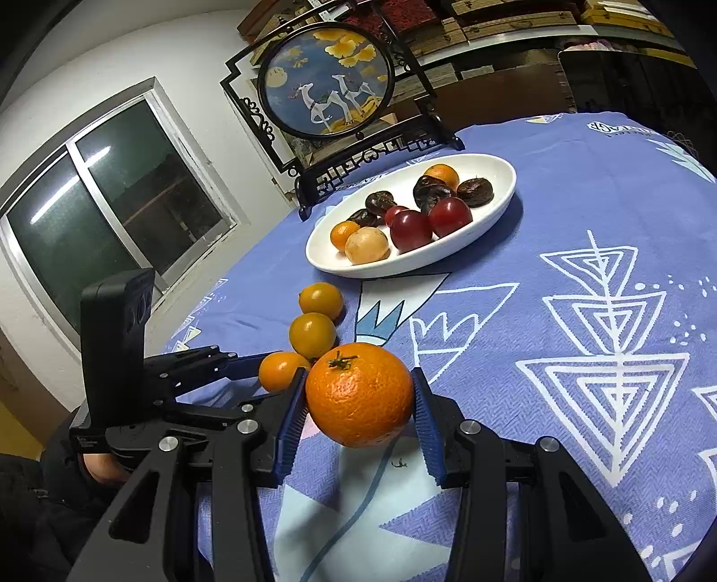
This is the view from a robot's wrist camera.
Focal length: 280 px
[INFO] larger stemmed mandarin in view: YES
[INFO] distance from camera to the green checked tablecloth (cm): green checked tablecloth not found
[INFO] white oval plate in view: YES
